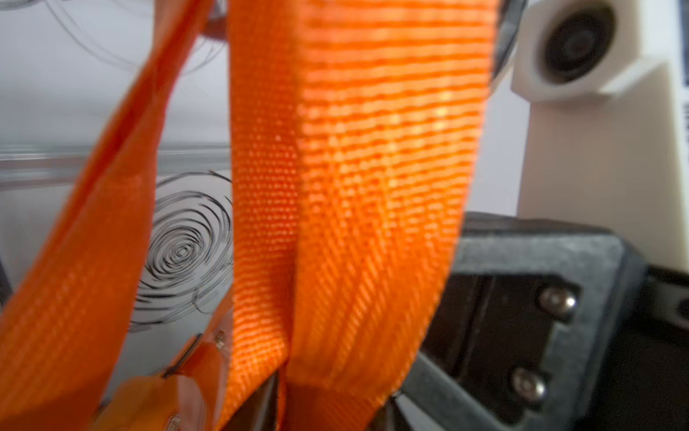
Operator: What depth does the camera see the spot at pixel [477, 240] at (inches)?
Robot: approximately 2.8 inches
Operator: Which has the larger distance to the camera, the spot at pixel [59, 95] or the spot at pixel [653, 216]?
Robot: the spot at pixel [59, 95]
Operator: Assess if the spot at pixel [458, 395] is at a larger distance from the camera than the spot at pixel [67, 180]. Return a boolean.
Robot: false
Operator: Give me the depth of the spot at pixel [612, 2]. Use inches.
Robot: approximately 3.4 inches
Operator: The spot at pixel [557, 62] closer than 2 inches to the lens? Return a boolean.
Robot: false
